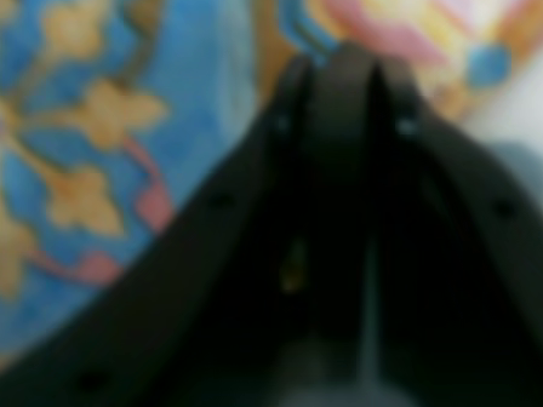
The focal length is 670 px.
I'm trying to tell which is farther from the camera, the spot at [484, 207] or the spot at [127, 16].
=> the spot at [127, 16]
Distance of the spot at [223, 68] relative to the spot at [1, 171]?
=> 4.4 cm
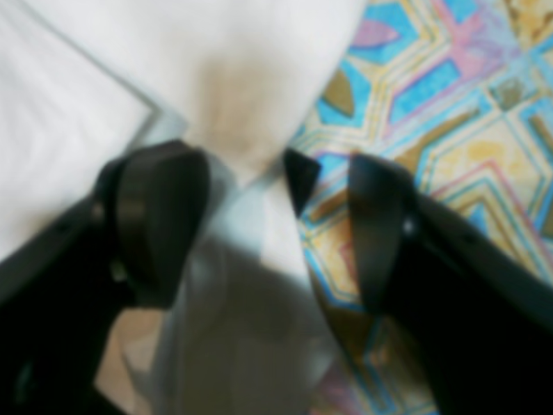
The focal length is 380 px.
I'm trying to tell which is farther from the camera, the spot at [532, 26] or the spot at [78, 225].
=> the spot at [532, 26]
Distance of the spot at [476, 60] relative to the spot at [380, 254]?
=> 6.1 cm
